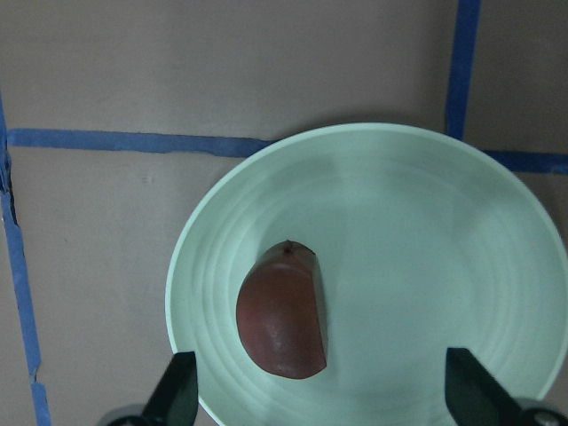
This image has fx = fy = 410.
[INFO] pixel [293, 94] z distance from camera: 20.2 centimetres.
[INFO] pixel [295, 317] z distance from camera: 18.6 centimetres.
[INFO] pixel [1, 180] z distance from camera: 22.8 centimetres.
